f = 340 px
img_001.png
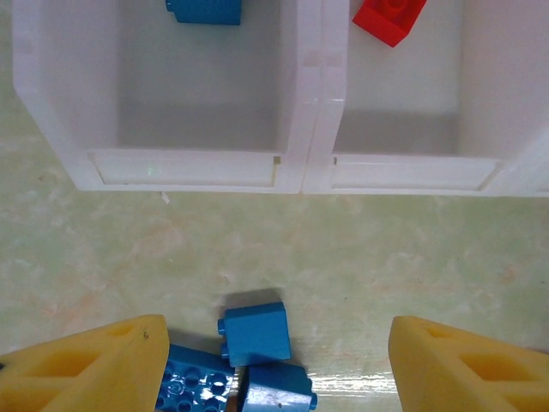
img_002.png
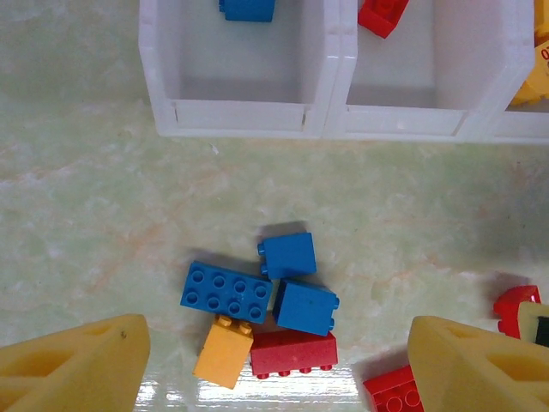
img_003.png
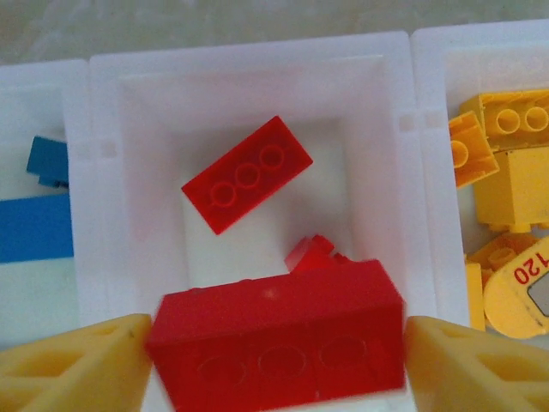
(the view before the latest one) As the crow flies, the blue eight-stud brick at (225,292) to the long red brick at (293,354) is 0.067 m.
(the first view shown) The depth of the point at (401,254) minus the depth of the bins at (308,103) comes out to 0.087 m.
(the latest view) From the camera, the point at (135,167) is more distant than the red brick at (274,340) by 0.055 m.
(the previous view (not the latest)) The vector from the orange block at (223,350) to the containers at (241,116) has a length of 0.167 m.
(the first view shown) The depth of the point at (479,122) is 0.204 m.
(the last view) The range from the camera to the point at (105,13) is 0.204 m.
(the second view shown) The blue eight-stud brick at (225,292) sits 0.253 m from the camera.
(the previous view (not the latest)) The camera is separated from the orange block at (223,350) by 0.239 m.
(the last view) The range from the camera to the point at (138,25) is 0.204 m.
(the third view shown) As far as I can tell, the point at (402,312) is 0.079 m from the camera.
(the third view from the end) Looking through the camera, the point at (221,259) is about 0.218 m away.
